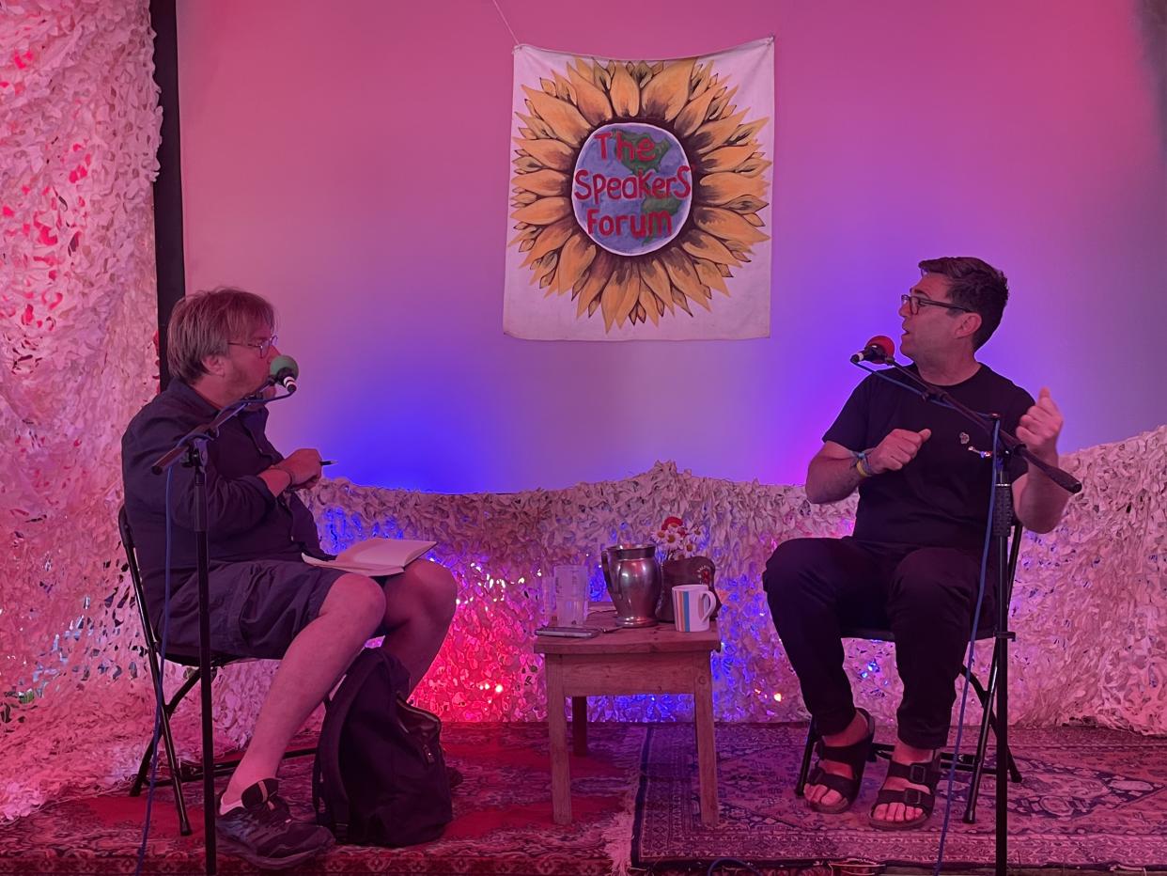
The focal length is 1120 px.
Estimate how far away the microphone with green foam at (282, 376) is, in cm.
234.4
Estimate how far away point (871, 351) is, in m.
2.301
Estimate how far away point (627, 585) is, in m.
2.855
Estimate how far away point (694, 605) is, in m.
2.707
